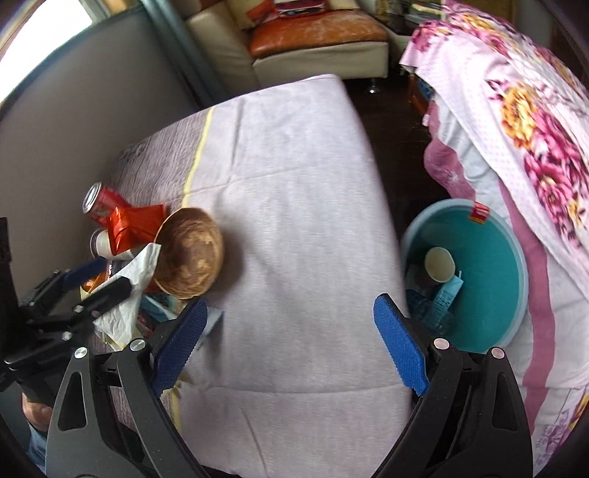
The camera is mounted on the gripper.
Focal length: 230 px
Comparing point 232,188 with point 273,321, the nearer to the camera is point 273,321.
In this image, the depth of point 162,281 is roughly 9.2 in.
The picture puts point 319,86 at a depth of 13.2 in.
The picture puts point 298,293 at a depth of 8.5 in.
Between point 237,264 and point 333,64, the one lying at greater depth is point 333,64.
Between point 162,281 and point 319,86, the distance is 15.4 in.
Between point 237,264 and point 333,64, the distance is 40.3 in.
